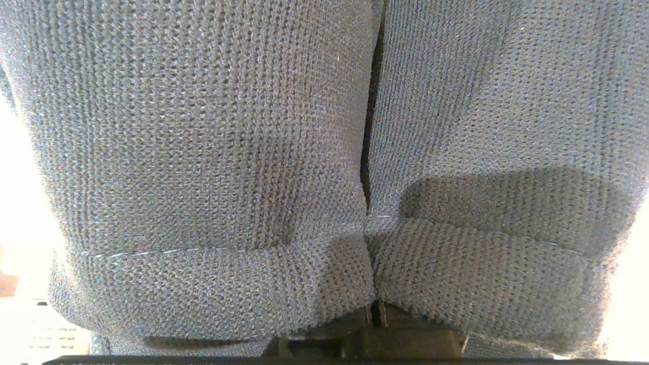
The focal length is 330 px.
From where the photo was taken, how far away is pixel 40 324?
0.388 metres
